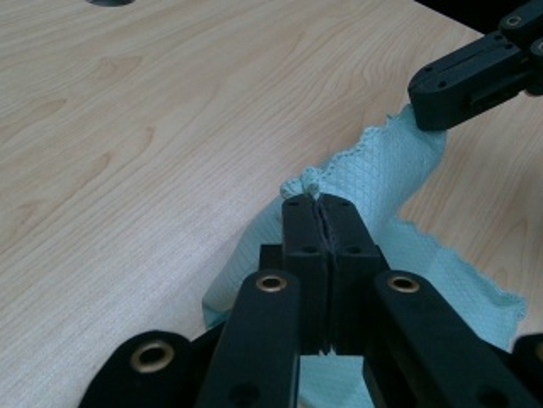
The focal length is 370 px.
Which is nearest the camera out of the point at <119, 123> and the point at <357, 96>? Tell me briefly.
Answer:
The point at <119, 123>, by the look of it.
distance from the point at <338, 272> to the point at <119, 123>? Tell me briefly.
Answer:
Just about 0.215m.
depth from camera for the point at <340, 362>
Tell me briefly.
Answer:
About 0.162m.
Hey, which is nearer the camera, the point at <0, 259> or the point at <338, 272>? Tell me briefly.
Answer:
The point at <338, 272>.
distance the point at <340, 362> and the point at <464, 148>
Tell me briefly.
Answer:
I'd say 0.197m.
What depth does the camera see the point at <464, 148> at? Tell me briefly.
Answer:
Its depth is about 0.275m.
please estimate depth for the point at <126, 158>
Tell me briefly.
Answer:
0.223m or so.
